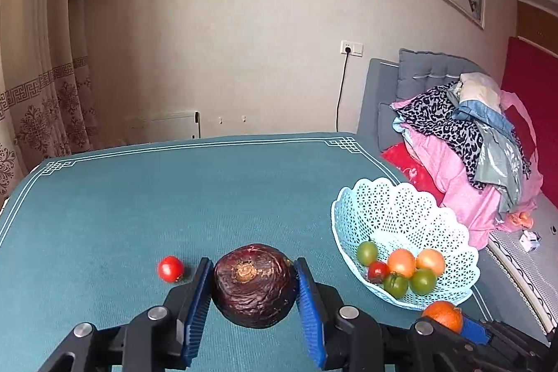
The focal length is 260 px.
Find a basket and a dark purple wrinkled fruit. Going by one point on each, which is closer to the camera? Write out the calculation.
Basket: at (391, 204), depth ~ 34.7 cm
Dark purple wrinkled fruit: at (254, 286), depth ~ 10.2 cm
Depths: 10.2 < 34.7
Closer: dark purple wrinkled fruit
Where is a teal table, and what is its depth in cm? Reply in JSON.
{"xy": [130, 212], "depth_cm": 34.5}
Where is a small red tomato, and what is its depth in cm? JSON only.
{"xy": [170, 269], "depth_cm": 25.7}
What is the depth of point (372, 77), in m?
1.435
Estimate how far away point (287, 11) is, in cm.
112.5
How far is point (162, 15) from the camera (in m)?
0.988
